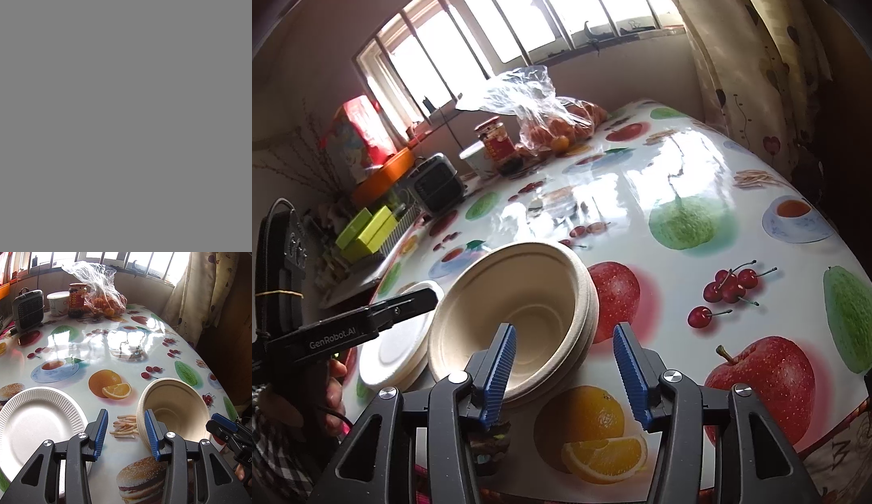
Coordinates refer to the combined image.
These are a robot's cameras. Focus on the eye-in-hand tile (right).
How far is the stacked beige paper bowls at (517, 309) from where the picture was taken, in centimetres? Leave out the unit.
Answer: 20.6
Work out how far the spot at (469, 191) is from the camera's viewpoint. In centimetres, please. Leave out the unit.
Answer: 59.4
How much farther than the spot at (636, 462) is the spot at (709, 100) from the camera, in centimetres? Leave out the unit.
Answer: 43.9
